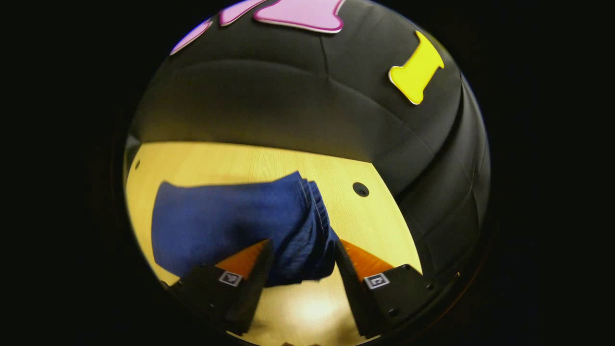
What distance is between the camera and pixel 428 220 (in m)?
0.453

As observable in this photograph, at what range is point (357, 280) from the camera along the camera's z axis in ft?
0.224

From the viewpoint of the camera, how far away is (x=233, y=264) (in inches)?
3.22

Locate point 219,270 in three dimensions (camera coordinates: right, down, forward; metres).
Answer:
(-0.054, 0.067, 0.065)

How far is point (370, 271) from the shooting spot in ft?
0.249

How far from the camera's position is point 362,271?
0.077 meters

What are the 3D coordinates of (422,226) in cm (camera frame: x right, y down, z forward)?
(48.9, 24.5, 48.5)

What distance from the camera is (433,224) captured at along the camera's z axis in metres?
0.461

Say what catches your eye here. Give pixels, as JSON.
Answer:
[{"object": "folded jeans", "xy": [230, 226]}, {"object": "bench", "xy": [375, 216]}]

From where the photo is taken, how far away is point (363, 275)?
0.072 m

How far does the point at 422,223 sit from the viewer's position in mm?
476
